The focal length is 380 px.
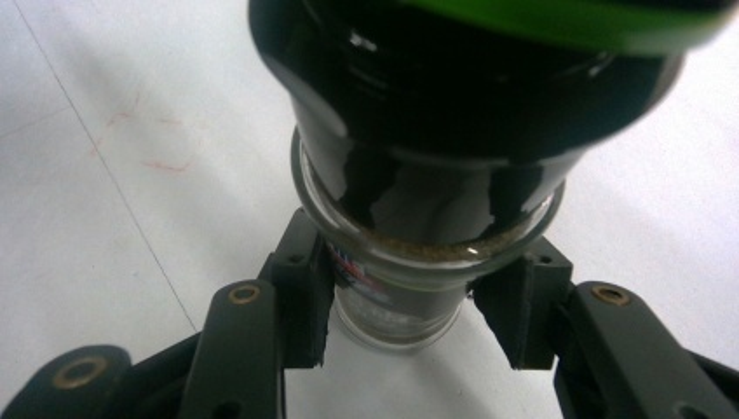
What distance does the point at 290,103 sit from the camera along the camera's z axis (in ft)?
0.547

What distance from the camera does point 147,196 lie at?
0.472ft

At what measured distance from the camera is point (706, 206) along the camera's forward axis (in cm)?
14.3

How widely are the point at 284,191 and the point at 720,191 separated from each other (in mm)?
169

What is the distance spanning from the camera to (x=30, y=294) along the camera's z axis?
126 mm

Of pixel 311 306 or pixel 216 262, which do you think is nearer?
pixel 311 306

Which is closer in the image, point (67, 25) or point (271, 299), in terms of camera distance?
point (271, 299)

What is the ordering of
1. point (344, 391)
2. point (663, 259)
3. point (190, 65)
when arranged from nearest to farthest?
point (344, 391), point (663, 259), point (190, 65)

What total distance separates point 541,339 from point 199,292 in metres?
0.105

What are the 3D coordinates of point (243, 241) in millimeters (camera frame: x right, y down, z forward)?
(-45, 12, 135)

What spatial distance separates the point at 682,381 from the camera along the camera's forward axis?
4.8 centimetres

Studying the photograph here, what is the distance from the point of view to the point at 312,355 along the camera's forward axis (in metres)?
0.073

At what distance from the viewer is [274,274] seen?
71mm

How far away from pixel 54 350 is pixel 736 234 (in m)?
0.236

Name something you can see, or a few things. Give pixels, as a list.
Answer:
- glass spice jar [410, 288]

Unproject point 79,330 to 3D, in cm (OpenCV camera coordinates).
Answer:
(-9.3, 3.9, 12.0)

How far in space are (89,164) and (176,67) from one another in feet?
0.196

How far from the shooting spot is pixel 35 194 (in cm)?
14.4
